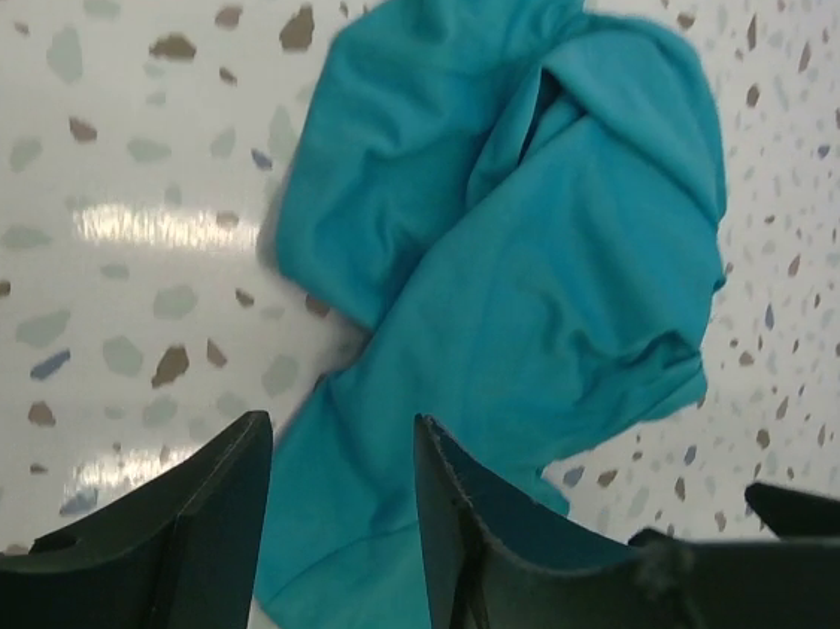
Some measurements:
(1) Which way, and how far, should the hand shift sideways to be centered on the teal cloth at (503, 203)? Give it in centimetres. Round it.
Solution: 7 cm right
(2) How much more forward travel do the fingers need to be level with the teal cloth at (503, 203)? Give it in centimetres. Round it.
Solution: 14 cm
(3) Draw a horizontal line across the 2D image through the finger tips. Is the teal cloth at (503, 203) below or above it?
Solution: above
